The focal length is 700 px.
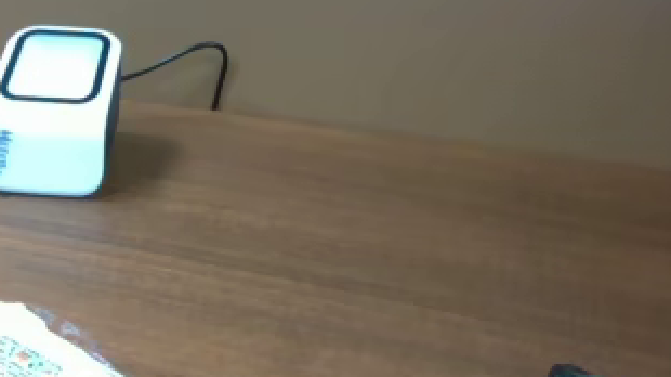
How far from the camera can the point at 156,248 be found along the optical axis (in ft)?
1.440

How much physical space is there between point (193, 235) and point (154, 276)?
0.167 ft

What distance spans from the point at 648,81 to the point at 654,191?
88mm

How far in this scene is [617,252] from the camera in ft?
1.705

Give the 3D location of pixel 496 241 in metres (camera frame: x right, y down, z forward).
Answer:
(0.106, 0.035, 0.510)

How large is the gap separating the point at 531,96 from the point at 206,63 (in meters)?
0.278

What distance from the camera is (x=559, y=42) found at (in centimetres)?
59.9

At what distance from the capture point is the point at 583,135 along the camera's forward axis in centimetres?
63.8

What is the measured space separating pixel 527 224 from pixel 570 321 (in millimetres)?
108

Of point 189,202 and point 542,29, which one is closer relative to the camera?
point 189,202

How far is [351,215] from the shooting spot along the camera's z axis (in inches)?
20.08

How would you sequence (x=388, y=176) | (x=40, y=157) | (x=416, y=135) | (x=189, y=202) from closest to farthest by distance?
1. (x=40, y=157)
2. (x=189, y=202)
3. (x=388, y=176)
4. (x=416, y=135)

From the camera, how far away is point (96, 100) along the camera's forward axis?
47.0cm

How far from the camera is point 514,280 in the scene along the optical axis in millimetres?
471

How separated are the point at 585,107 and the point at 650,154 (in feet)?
0.230

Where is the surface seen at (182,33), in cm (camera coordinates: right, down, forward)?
(-13.6, -13.8, 60.8)

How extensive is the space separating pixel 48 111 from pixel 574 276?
1.184 ft

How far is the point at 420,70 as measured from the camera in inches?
24.22

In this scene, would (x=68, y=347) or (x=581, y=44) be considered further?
(x=581, y=44)

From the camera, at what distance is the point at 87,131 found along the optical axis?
1.498 feet

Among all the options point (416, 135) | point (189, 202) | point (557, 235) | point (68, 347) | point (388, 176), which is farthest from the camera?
point (416, 135)

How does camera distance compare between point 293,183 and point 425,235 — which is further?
point 293,183

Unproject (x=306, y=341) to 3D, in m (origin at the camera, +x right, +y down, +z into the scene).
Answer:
(-0.017, 0.082, 0.388)
